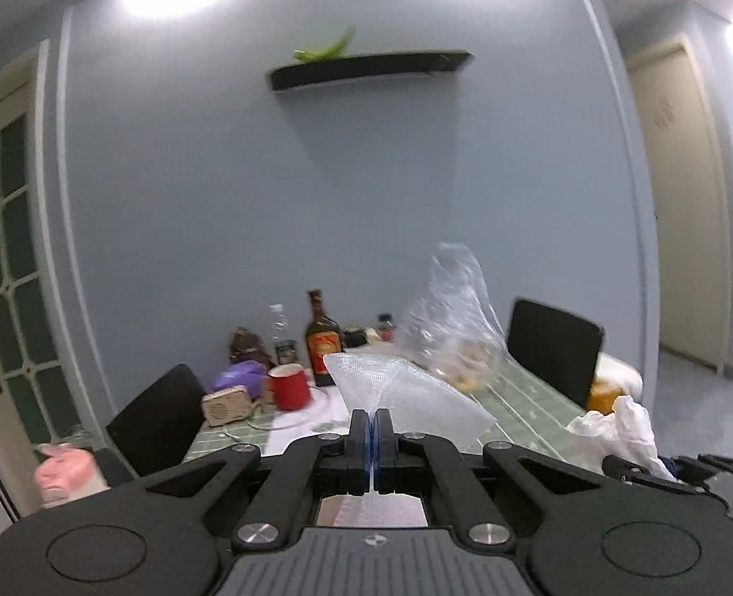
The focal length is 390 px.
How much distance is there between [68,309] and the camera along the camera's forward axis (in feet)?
3.420

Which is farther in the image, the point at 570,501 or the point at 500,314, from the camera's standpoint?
the point at 500,314

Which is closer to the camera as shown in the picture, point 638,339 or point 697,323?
point 638,339

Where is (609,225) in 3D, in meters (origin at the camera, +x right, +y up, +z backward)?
(0.883, 0.280, -1.231)

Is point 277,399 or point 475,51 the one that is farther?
point 475,51

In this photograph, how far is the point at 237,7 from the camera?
97.6 centimetres

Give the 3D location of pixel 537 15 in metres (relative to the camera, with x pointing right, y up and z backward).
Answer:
(0.622, 1.068, -1.084)

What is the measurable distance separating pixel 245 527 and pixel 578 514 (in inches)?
2.40

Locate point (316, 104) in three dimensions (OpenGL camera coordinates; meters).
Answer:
(-0.149, 0.573, -1.064)

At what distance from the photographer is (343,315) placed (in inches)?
45.64

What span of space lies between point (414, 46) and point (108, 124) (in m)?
1.005

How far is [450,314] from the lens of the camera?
951mm

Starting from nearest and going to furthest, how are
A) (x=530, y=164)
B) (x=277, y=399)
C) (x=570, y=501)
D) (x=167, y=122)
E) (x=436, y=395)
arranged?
(x=570, y=501) → (x=436, y=395) → (x=277, y=399) → (x=167, y=122) → (x=530, y=164)

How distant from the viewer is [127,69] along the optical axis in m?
0.959

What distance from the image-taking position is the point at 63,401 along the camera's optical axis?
1.189 meters

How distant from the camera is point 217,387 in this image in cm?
89.6

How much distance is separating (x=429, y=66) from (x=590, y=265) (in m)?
0.865

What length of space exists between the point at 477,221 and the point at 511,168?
0.710ft

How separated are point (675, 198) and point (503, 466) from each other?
2.864 metres

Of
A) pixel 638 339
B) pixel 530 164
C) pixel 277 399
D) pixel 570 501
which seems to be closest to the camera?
pixel 570 501

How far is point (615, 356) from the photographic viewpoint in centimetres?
131.5

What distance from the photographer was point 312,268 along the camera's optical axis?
1129 millimetres

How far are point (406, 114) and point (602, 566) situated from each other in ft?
3.989
